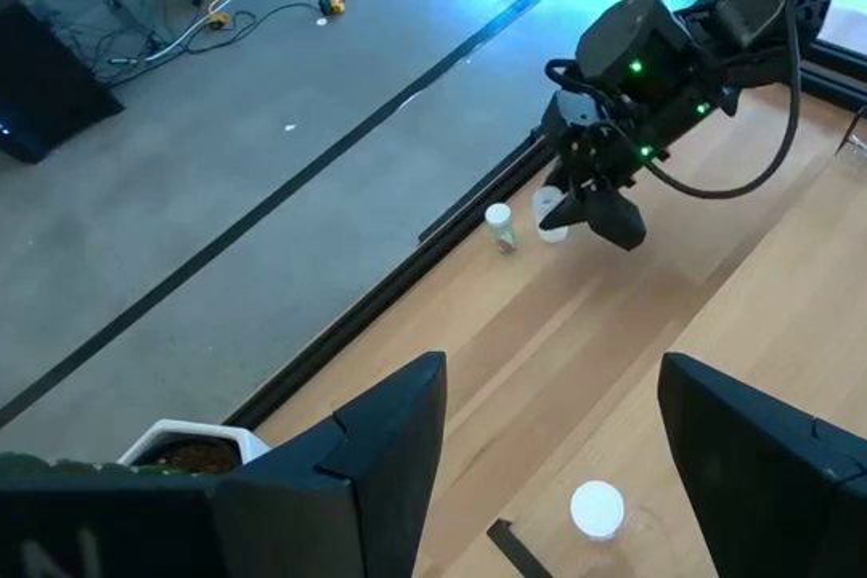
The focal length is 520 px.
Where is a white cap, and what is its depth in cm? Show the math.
Position in the image: (598, 503)
Edge pixels: (580, 528), (617, 491)
Size in pixels = √((617 - 580)² + (528 - 491)²) = 52 px
Actual size ≈ 2.6 cm
Depth = focal length × actual size / size in pixels = 520 × 2.6 / 52 = 26.0 cm
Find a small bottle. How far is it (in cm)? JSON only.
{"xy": [496, 214], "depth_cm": 54.6}
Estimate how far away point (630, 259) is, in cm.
56.5
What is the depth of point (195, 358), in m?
1.610
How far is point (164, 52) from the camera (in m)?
2.504
